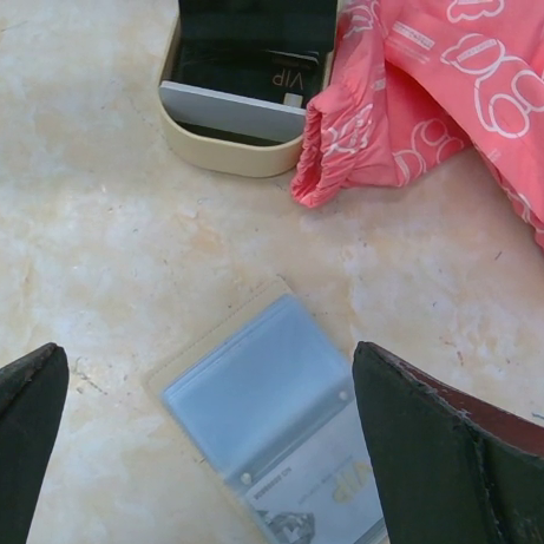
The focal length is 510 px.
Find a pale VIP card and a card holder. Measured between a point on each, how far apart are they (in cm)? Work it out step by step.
Pale VIP card: pixel (315, 498), depth ≈ 27.1 cm
Card holder: pixel (253, 390), depth ≈ 28.8 cm
Difference in the image plane ≈ 6.3 cm
Depth difference = 28.8 - 27.1 = 1.7 cm
Straight-line distance = √(difference in the image plane² + depth difference²) = √(6.3² + 1.7²) = 6.5 cm
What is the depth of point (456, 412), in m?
0.09
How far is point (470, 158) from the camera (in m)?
0.34
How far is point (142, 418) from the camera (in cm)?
29.3
